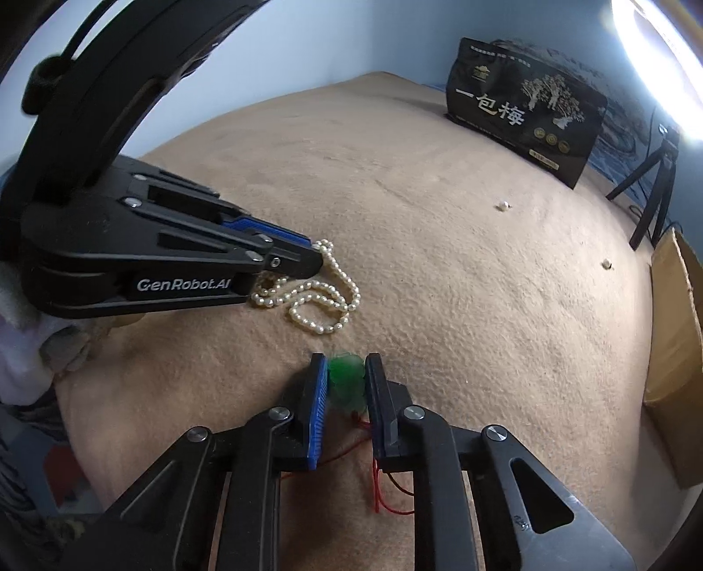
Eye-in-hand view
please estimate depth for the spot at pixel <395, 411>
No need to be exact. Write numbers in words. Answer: Three inches
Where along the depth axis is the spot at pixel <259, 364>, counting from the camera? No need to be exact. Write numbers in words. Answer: Five inches
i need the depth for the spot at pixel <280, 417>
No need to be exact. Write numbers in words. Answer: Three inches
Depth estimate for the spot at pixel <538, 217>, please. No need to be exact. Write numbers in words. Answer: Eight inches
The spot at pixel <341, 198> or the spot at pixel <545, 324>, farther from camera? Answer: The spot at pixel <341, 198>
